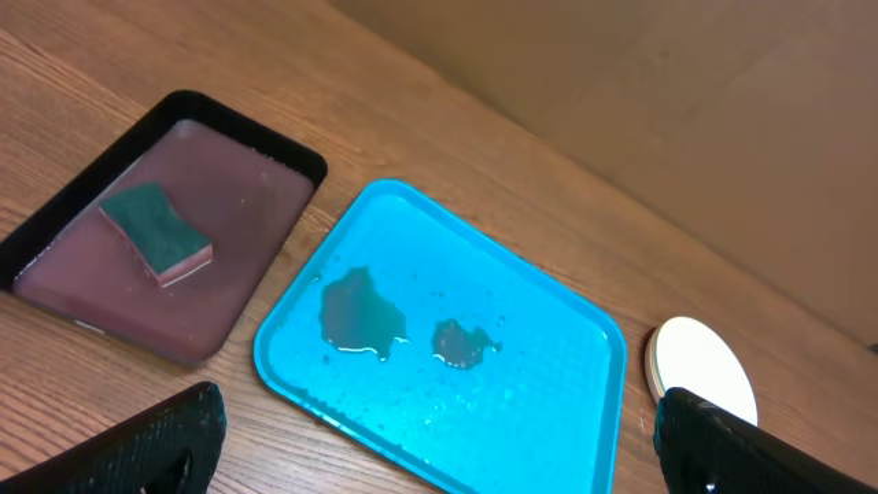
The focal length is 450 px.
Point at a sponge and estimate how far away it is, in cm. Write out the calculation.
Location: (172, 247)
Opposite edges: (125, 189), (192, 273)
Size in pixels = √((192 − 125)² + (273 − 189)²) = 107 px
Actual size ≈ 9.9 cm
Depth = focal length × actual size / size in pixels = 450 × 9.9 / 107 = 41.6 cm
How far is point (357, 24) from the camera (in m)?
0.73
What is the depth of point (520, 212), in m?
0.68
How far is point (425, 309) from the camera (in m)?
0.52
